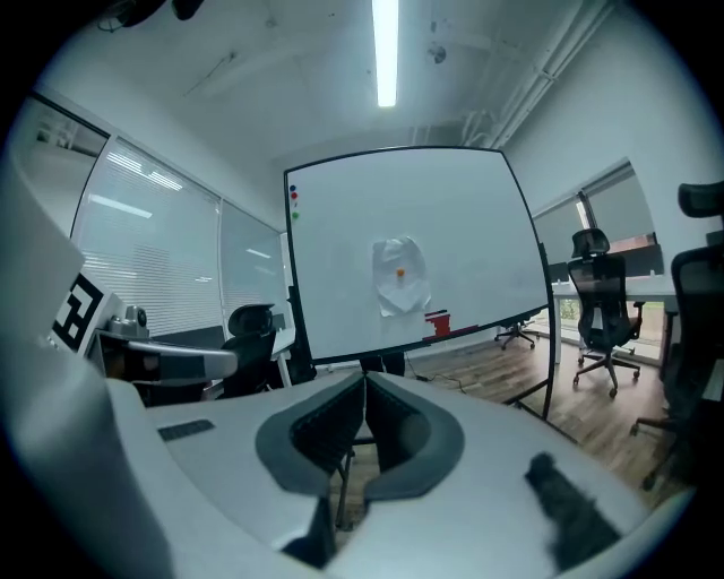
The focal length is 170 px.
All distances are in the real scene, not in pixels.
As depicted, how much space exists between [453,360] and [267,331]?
2.256 m

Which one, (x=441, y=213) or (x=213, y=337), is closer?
(x=441, y=213)

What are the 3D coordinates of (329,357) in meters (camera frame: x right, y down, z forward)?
(-0.143, 0.277, 0.654)

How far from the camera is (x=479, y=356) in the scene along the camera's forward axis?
6.503 ft

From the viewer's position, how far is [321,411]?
0.061 m

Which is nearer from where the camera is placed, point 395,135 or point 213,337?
point 213,337

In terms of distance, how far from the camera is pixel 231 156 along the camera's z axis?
5.336 ft

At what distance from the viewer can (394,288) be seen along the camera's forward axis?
0.651 metres

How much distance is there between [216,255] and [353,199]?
1.649 meters

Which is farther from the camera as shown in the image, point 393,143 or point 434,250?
point 393,143

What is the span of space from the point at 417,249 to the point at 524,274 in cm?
54.6

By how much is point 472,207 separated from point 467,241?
171 millimetres

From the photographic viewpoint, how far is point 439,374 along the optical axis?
5.906 ft

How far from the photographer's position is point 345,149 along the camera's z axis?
254.9cm

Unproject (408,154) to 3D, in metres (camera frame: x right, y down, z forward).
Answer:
(0.208, -0.641, 0.674)

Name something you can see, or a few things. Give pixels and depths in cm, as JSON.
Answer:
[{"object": "paper", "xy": [398, 275], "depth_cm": 65.3}]

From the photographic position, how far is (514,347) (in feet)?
6.176

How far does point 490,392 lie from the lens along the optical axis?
47.10 inches
